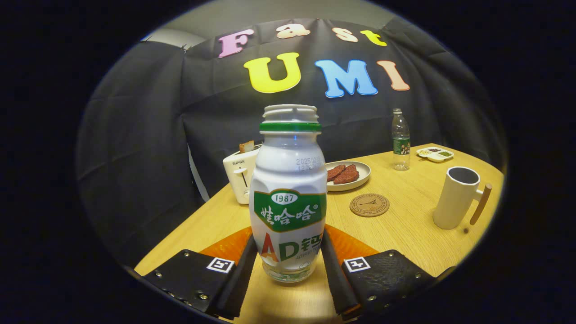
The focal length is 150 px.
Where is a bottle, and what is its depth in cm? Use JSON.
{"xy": [286, 205], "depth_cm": 8.0}
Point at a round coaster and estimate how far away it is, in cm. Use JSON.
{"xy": [369, 205], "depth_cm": 27.0}
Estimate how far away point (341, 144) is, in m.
0.732
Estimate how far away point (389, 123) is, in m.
0.684
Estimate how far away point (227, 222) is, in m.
0.306
